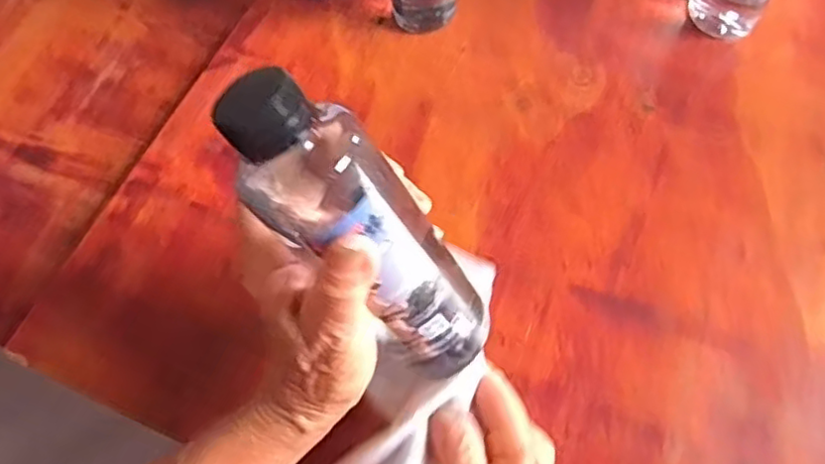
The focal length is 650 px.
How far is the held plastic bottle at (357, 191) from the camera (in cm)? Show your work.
Edge pixels: (225, 88), (483, 346)
Physical size ≈ 15.6 cm
Size in the image = √((483 - 225)² + (346 - 88)²) = 365 px
Depth = focal length · physical size / size in the image = 650 · 15.6 / 365 = 27.8 cm
